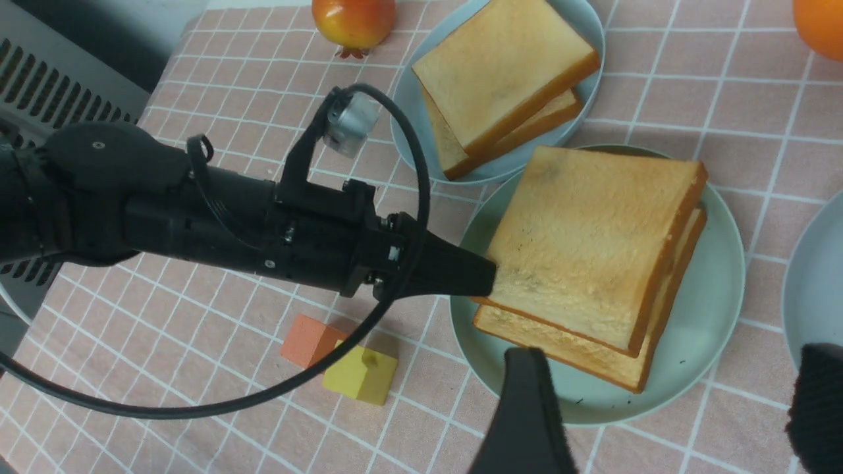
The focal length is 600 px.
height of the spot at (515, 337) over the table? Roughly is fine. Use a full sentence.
Measured up from the table, the spot at (515, 337) is at 2 centimeters.
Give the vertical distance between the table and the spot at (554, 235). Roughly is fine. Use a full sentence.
The spot at (554, 235) is 4 centimeters above the table.
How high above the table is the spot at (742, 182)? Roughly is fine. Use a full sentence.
Relative to the table, the height of the spot at (742, 182) is 0 centimeters.
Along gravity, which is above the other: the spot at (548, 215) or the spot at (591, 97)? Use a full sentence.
The one that's higher is the spot at (548, 215).
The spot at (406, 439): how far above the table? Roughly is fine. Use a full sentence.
The spot at (406, 439) is 0 centimeters above the table.
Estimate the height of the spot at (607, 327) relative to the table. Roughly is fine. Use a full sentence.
The spot at (607, 327) is 4 centimeters above the table.
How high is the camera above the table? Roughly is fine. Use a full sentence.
The lens's height over the table is 37 centimeters.
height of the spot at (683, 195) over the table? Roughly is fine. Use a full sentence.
The spot at (683, 195) is 5 centimeters above the table.
